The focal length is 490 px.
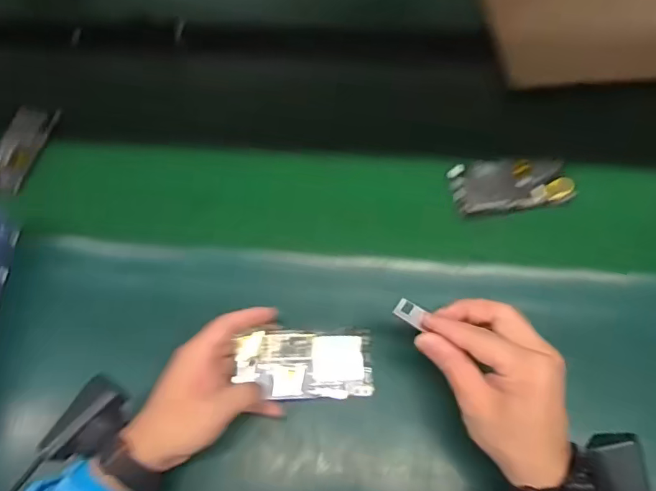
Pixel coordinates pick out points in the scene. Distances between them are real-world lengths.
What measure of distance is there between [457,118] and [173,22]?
40.1 cm

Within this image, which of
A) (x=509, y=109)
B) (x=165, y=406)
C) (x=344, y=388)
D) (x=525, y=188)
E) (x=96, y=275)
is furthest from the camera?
(x=509, y=109)

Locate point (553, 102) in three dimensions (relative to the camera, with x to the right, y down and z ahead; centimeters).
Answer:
(26.9, -17.1, 60.4)

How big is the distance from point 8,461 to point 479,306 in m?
0.468

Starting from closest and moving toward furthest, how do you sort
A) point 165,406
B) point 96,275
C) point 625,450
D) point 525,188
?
point 625,450, point 165,406, point 96,275, point 525,188

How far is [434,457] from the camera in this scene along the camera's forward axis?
1.426ft

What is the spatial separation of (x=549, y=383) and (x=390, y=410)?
0.151m

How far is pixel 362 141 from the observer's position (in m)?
0.675

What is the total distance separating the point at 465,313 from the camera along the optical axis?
0.402 m

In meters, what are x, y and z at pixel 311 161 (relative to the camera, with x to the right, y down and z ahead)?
(-0.024, -0.115, 0.673)

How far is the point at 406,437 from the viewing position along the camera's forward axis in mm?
441

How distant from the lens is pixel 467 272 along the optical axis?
50.2 cm

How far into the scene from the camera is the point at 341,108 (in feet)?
2.169

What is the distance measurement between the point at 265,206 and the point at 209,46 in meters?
0.224

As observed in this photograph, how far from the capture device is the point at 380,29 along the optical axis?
2.070 ft

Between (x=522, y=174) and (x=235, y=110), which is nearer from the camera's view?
(x=522, y=174)

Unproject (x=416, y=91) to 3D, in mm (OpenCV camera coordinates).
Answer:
(115, -203, 654)

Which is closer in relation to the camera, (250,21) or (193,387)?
(193,387)

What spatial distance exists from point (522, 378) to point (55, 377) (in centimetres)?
44.6

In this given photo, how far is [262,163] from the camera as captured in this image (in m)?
0.662

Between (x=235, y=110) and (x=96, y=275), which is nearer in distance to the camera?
(x=96, y=275)

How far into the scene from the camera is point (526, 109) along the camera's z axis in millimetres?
621

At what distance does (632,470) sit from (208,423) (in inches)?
11.91
